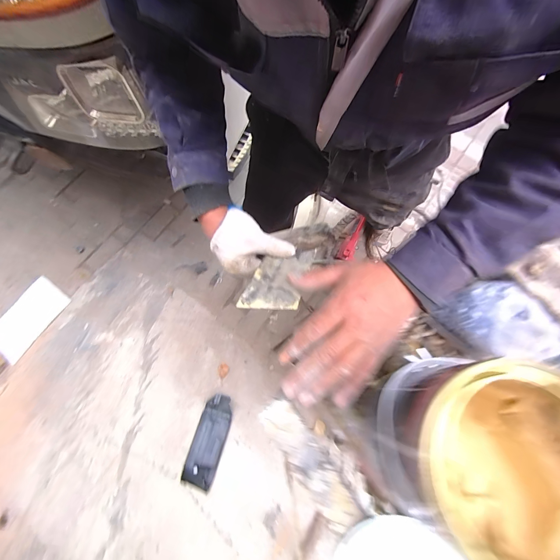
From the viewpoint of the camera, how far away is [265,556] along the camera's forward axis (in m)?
0.922

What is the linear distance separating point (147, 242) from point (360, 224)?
1012mm

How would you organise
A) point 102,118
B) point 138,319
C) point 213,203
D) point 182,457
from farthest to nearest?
point 138,319
point 182,457
point 102,118
point 213,203

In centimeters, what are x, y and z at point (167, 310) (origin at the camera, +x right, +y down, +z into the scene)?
(-50.1, 13.6, 122.6)

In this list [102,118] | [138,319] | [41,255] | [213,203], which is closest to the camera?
[213,203]

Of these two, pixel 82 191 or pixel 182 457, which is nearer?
pixel 182 457

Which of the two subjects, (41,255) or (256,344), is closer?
(256,344)

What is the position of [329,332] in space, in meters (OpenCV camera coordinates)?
(0.053, 0.055, 0.290)

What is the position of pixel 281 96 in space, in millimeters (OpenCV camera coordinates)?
(1, -171, 256)

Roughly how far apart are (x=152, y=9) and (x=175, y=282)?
3.751 ft

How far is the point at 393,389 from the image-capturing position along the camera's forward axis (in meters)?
0.281

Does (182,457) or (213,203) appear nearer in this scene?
(213,203)

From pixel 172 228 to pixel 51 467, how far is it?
101.9 centimetres

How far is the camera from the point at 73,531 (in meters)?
0.880

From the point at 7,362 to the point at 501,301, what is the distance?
173.9cm

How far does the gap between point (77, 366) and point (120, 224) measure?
0.691 metres

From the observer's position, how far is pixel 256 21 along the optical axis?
18.8cm

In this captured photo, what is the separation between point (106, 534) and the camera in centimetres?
89.4

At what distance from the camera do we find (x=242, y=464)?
1.031m

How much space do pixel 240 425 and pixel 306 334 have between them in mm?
954

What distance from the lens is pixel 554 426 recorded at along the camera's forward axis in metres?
0.252

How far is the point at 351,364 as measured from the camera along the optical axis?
278 millimetres

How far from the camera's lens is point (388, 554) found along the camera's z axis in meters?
0.288
